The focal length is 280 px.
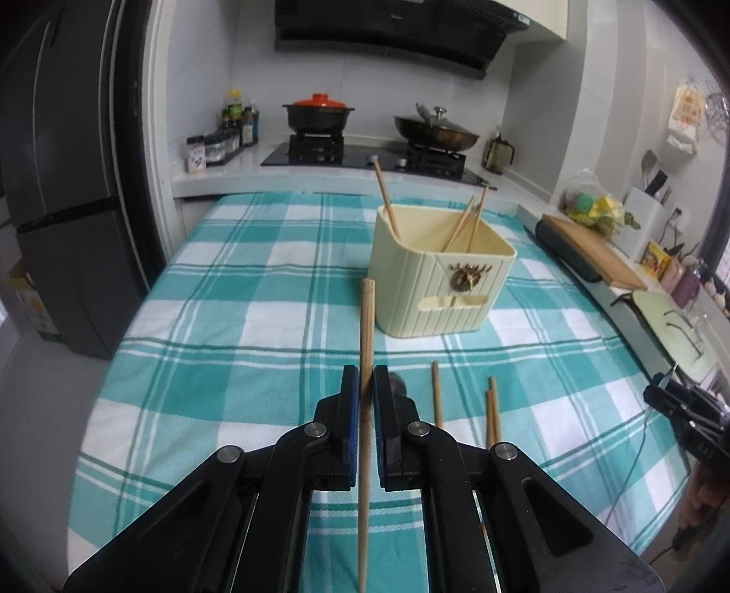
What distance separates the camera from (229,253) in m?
0.441

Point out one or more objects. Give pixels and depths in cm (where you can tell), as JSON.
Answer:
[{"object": "small spoon", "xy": [396, 385]}, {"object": "chopstick", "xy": [367, 338], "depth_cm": 13.8}, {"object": "tabletop", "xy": [228, 319], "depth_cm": 32.6}]

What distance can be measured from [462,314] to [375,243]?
0.460 feet

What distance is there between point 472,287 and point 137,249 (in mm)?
853

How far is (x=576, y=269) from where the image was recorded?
0.511m

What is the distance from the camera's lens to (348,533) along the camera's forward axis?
0.550 ft

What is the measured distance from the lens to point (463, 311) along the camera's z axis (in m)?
0.332

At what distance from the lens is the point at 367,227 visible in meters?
0.562

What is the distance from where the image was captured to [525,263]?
544 millimetres

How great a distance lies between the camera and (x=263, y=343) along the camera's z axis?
0.308 m

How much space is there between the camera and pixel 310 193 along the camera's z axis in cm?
66.6

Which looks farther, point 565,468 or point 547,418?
point 547,418

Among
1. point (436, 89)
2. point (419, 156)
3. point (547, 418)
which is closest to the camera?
point (547, 418)

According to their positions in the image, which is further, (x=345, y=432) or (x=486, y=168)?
(x=486, y=168)

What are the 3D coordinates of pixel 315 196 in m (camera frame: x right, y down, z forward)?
(-0.115, -0.261, 0.657)

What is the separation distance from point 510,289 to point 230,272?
0.474 m

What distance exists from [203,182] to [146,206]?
17.2 centimetres

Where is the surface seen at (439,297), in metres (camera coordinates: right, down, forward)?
(0.086, -0.005, 0.311)
